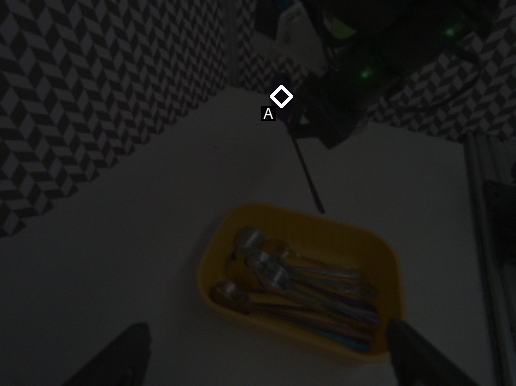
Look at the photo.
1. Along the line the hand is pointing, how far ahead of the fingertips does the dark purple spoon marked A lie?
25.8 cm
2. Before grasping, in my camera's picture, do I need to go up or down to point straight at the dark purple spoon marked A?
up
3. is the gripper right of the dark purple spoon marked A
no
